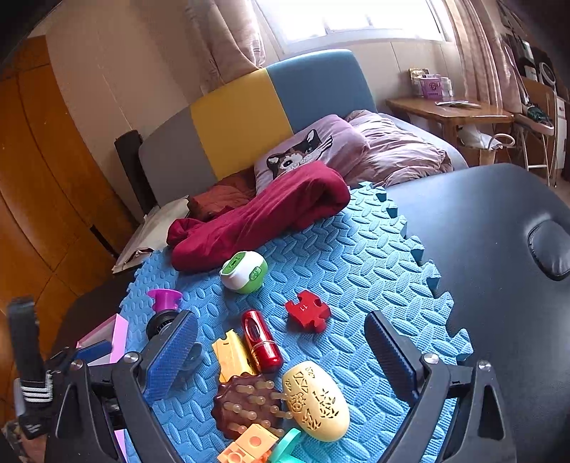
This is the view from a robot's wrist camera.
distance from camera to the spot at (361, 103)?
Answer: 0.701 m
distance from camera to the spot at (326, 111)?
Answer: 0.730 m
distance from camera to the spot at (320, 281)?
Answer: 0.253 m
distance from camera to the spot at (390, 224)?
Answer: 0.276 m
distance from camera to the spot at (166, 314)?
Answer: 0.231 m
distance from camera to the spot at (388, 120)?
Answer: 0.540 m
